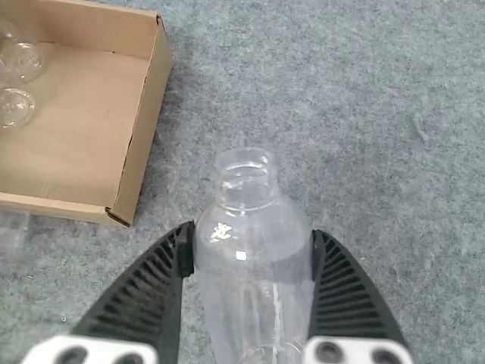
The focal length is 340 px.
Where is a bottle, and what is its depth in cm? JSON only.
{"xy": [253, 246], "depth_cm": 13.5}
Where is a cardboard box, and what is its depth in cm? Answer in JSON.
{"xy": [74, 163], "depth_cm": 27.6}
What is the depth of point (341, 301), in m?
0.10
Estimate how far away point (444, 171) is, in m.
0.29
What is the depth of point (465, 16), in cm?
35.1
